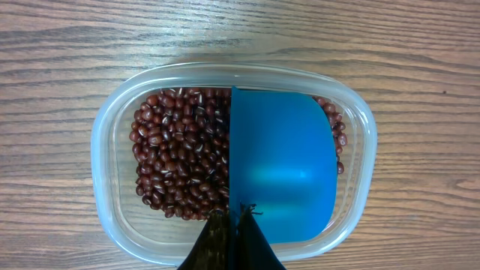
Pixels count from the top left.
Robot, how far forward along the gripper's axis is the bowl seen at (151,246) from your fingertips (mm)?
I'd say 34 mm.

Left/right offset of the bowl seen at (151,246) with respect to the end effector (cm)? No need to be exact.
Looks like 5 cm left.

